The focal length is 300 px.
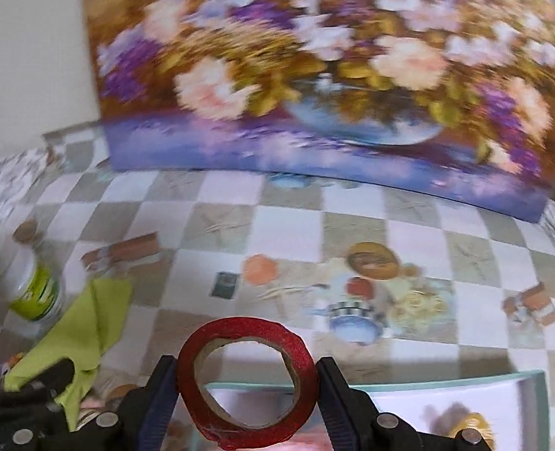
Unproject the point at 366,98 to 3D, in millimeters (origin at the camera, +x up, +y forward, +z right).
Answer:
(132, 279, 91)

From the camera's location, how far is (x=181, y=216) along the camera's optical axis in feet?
0.992

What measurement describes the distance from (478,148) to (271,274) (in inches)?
10.72

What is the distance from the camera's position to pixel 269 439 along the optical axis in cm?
8.6

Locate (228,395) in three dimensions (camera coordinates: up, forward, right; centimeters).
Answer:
(-11.7, 18.3, -3.2)

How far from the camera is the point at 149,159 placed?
346 mm

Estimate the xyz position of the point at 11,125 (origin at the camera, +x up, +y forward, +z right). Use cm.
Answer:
(24.7, 41.7, -53.0)

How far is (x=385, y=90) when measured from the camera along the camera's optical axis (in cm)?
27.0

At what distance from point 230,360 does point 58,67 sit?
512 millimetres

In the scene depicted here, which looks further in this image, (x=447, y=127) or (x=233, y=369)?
(x=447, y=127)

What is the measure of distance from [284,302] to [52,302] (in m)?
0.220

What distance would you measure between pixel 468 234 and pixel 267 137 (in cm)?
24.4

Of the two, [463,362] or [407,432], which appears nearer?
[407,432]

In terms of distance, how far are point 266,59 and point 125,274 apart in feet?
0.828

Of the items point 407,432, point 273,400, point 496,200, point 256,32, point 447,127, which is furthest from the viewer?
point 496,200

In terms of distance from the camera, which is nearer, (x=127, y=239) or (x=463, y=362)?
(x=463, y=362)

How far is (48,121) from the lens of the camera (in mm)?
422

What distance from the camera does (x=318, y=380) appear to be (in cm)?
9.8

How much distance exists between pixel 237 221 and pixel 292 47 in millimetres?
186

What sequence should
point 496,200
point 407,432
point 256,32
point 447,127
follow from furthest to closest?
1. point 496,200
2. point 447,127
3. point 256,32
4. point 407,432

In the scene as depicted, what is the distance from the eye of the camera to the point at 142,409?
0.066 m

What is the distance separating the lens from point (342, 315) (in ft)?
0.765

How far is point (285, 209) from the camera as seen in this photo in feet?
1.000
